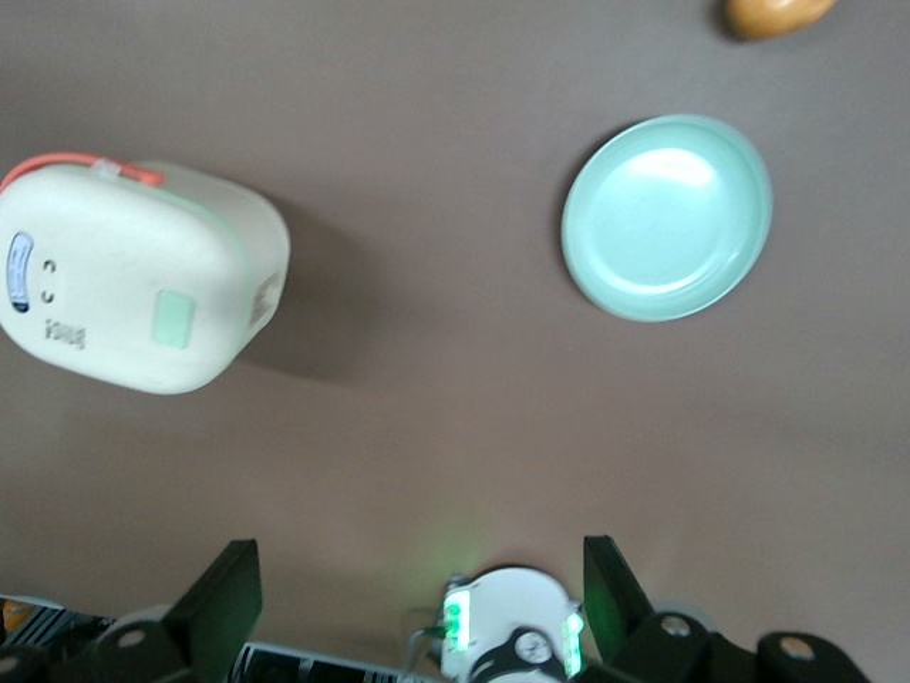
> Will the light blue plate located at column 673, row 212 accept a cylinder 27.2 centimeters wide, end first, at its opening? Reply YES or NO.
NO.
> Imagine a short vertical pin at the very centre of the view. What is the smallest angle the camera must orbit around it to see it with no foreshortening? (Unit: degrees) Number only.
69
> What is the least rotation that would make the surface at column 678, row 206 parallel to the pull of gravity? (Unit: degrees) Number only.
90
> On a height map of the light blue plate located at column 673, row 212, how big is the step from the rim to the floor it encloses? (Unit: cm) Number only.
1.5
